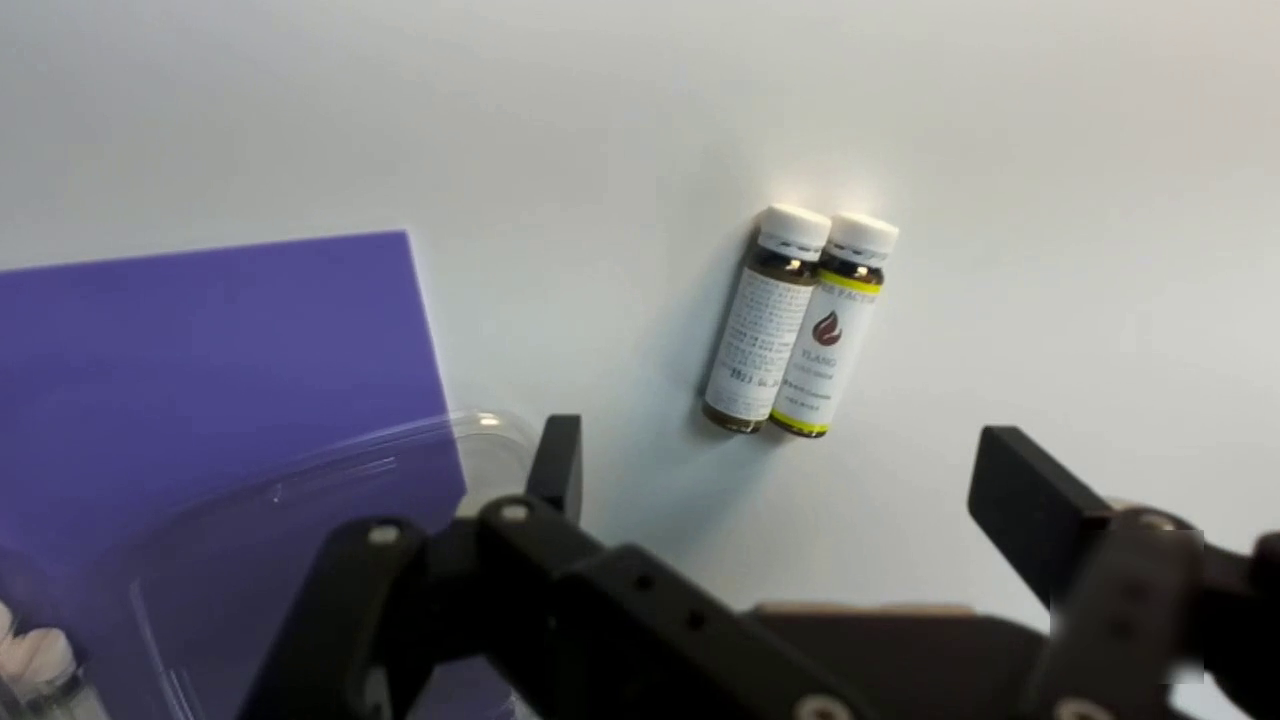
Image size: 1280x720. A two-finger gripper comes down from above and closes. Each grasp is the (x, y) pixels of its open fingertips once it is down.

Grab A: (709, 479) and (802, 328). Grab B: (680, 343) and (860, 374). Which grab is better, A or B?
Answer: B

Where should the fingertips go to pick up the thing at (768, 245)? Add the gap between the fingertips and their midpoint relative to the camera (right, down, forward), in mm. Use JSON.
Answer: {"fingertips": [[698, 299], [871, 337]], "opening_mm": 69, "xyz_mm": [52, -16, 265]}

